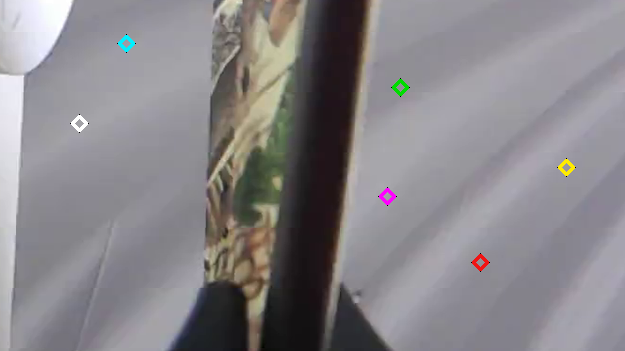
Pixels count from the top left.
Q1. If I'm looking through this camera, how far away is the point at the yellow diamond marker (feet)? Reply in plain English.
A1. The depth is 4.2 feet.

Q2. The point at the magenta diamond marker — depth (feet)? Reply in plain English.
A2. Close to 4.2 feet.

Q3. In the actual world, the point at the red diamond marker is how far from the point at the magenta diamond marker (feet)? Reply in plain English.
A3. About 0.6 feet, straight-line.

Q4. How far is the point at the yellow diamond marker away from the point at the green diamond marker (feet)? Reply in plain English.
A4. roughly 0.9 feet

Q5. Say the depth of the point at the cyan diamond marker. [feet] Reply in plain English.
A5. Close to 3.8 feet.

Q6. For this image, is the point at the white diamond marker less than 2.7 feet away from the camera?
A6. Nope

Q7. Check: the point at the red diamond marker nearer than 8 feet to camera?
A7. Yep

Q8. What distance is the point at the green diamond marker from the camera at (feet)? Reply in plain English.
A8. I'd say 4.0 feet.

